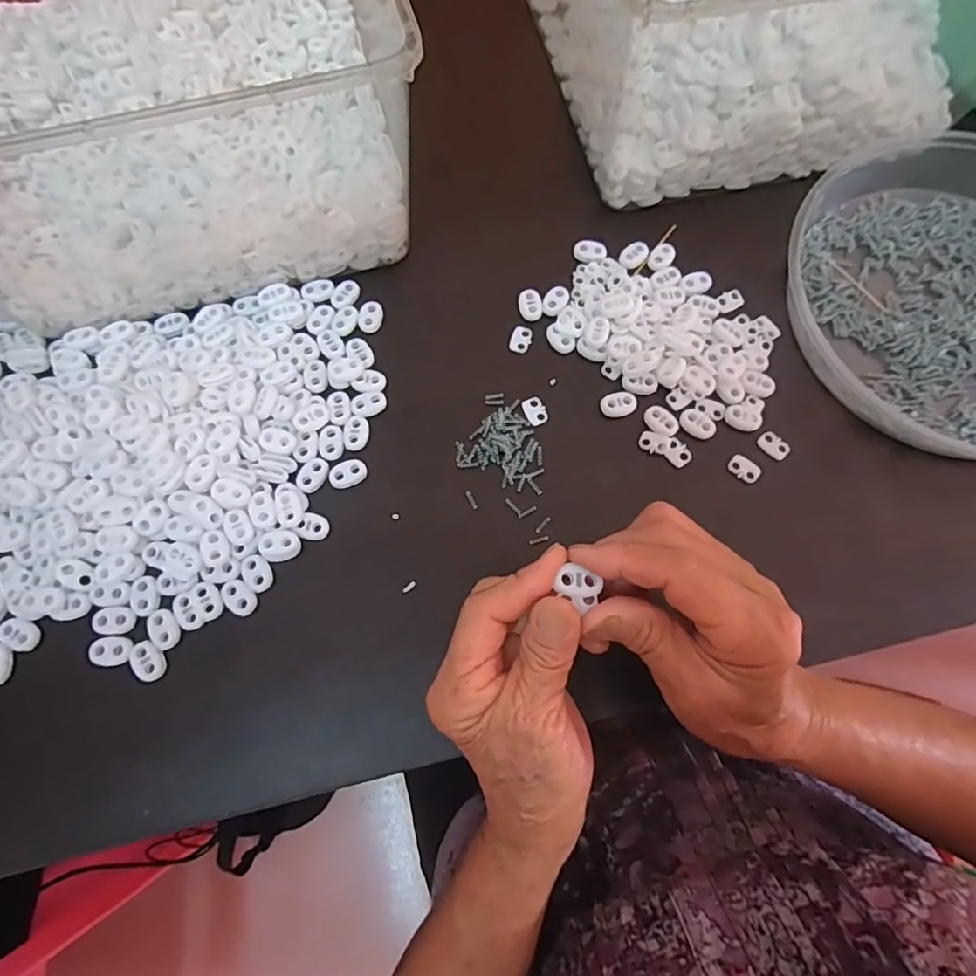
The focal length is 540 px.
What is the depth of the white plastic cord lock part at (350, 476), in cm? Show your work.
Edges: (328, 474), (367, 474)
Physical size ≈ 2.4 cm
Apparent size = 367 − 328 = 39 px
Distance from the camera = focal length × physical size / apparent size = 540 × 2.4 / 39 = 33.2 cm
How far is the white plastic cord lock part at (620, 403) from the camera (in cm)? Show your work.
Edges: (600, 404), (637, 404)
Physical size ≈ 2.4 cm
Apparent size = 637 − 600 = 37 px
Distance from the camera = focal length × physical size / apparent size = 540 × 2.4 / 37 = 35.0 cm
